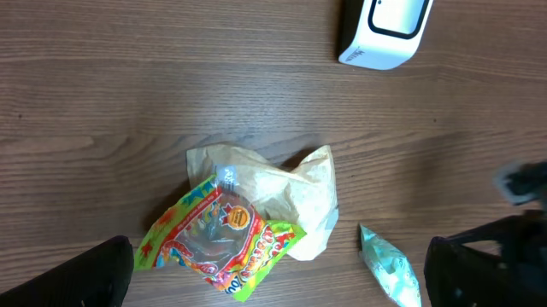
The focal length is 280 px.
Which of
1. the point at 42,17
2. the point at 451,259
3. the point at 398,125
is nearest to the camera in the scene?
the point at 451,259

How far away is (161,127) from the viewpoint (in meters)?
0.337

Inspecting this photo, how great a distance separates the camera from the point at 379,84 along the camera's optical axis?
407 mm

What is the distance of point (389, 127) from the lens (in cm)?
41.4

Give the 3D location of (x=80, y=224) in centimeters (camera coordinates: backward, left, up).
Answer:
(-32.1, 22.7, -8.2)

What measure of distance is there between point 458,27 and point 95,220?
587 millimetres

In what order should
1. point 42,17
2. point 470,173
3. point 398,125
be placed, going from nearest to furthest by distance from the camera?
point 42,17 < point 398,125 < point 470,173

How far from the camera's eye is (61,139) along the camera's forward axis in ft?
1.022

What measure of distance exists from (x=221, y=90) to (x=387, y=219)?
308 mm

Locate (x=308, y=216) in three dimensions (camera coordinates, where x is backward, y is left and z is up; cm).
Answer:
(-33.8, -4.0, -7.5)

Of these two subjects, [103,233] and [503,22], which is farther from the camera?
[503,22]

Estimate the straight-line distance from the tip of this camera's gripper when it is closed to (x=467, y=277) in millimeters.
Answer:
56

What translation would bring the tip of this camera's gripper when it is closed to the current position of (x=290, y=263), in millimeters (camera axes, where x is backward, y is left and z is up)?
(-292, -22, -119)

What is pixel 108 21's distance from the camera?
317mm

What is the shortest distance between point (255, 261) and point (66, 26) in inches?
13.28

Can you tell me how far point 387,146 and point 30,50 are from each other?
1.516 ft

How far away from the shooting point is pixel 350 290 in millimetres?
413

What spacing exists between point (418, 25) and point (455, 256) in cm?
34.7

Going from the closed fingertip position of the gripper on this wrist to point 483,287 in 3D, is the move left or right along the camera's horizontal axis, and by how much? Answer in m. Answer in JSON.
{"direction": "right", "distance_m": 0.049}

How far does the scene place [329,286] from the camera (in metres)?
0.404

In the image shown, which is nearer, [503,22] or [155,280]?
[155,280]

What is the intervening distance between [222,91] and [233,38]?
0.228 ft

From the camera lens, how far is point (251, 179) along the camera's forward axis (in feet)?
1.045

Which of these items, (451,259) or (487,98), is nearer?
(451,259)

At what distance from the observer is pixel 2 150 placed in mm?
298

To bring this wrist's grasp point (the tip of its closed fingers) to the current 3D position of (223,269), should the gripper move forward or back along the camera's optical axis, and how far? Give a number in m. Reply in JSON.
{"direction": "forward", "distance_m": 0.208}

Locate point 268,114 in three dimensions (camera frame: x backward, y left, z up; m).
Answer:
(-0.369, 0.008, 0.053)
